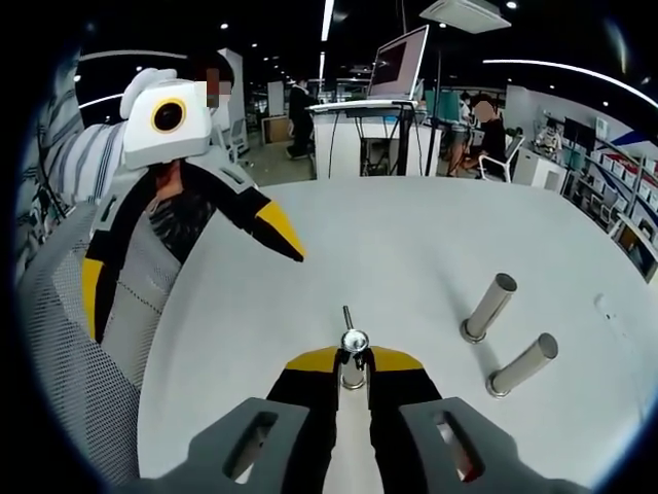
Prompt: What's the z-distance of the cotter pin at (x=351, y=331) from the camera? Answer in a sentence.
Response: The cotter pin at (x=351, y=331) lies at roughly 4 in from the camera.

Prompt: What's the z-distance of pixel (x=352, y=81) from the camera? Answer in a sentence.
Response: Pixel (x=352, y=81) lies at roughly 150 in from the camera.

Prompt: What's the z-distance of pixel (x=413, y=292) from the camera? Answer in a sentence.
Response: Pixel (x=413, y=292) lies at roughly 8 in from the camera.

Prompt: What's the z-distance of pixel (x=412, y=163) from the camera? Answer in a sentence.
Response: Pixel (x=412, y=163) lies at roughly 69 in from the camera.

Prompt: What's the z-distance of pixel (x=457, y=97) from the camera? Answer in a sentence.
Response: Pixel (x=457, y=97) lies at roughly 46 in from the camera.

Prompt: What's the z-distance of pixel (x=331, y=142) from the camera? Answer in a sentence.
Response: Pixel (x=331, y=142) lies at roughly 66 in from the camera.

